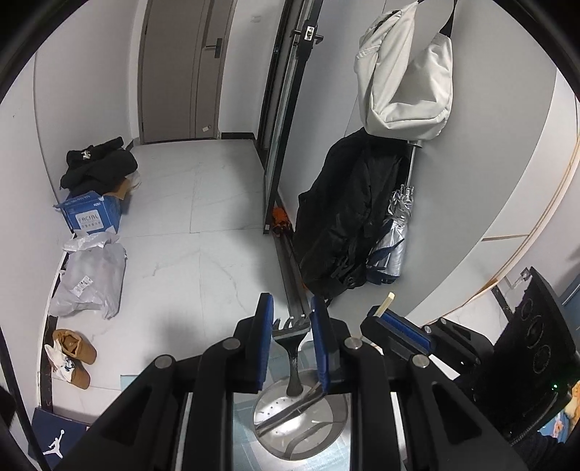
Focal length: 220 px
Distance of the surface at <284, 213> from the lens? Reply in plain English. The estimated depth of the surface at <284, 213> from the camera is 1.191 meters.
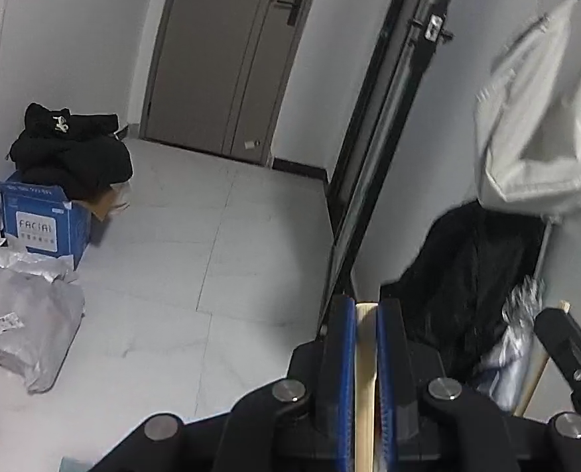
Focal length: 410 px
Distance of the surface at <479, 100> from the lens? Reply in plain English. The estimated depth of the surface at <479, 100> from the camera is 0.439 meters.
